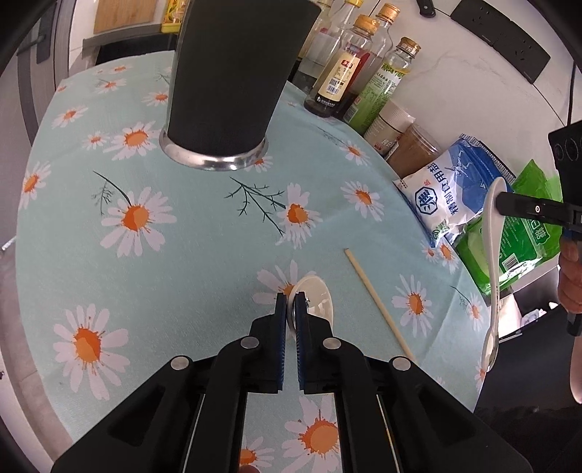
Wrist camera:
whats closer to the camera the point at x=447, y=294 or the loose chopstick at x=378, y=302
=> the loose chopstick at x=378, y=302
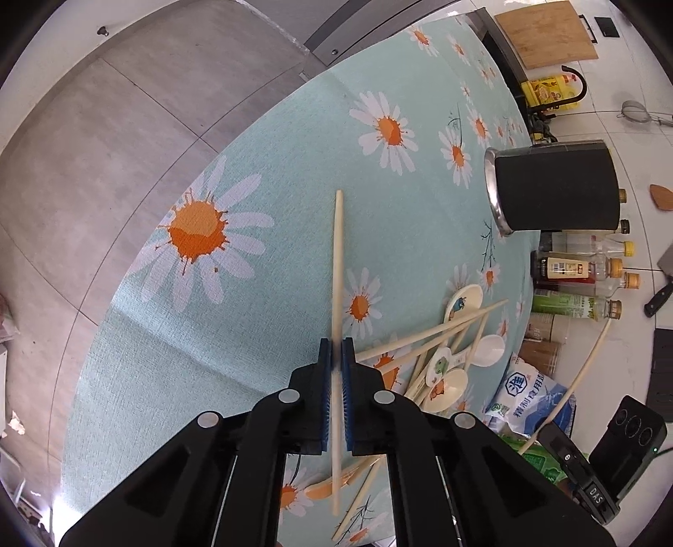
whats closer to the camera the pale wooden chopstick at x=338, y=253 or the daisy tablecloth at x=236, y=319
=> the daisy tablecloth
